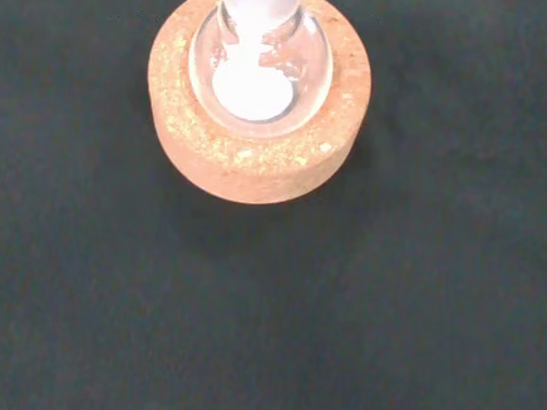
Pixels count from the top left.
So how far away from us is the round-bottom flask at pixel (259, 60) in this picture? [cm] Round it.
25
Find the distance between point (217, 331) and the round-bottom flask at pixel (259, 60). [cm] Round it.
9
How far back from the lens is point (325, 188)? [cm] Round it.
29
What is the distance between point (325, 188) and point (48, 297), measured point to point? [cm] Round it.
11
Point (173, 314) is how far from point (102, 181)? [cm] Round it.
6
